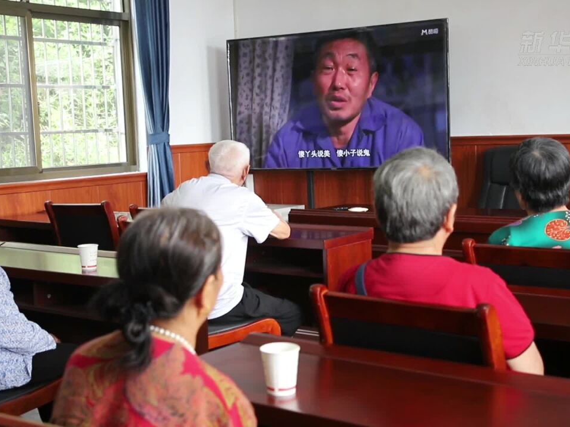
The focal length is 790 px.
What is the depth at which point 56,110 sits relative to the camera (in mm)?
6073

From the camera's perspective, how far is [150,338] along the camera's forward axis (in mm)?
1050

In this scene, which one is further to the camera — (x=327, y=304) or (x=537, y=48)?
(x=537, y=48)

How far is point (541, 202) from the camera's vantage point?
2.51 metres

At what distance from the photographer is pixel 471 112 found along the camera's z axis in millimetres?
6197

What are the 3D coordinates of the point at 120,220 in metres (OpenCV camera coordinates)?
(-0.71, 0.03, 3.37)

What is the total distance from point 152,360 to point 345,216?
3.21 metres

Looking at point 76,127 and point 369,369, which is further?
point 76,127

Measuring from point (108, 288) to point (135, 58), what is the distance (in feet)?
18.7

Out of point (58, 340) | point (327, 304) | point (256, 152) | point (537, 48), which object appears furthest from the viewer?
point (256, 152)

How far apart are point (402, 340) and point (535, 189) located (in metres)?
1.18

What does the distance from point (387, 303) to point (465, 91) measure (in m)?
5.00

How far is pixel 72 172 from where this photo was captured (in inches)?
242

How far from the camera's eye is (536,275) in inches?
85.0

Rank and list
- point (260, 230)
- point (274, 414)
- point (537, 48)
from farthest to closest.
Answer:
point (537, 48) → point (260, 230) → point (274, 414)

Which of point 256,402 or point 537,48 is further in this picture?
point 537,48

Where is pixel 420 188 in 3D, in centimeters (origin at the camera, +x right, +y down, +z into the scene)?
(29, -5, 166)

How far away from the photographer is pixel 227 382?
1.09 meters

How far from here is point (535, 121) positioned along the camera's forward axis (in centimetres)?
592

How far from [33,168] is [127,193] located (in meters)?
0.88

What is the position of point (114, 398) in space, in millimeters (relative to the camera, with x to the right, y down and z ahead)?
(-231, 252, 1065)

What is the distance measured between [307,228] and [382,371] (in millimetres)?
2149

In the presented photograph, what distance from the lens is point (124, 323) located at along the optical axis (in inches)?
41.8
